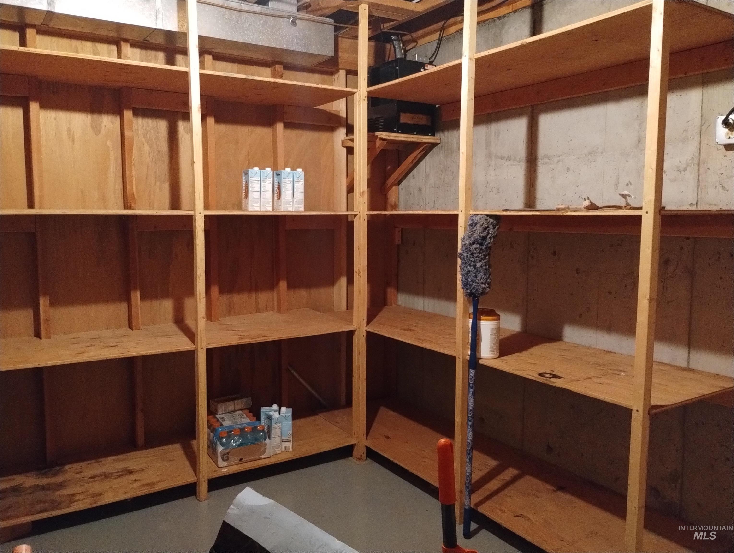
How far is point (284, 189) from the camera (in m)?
2.913
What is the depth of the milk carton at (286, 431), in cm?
307.3
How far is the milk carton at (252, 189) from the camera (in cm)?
285.4
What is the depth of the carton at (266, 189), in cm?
288.5
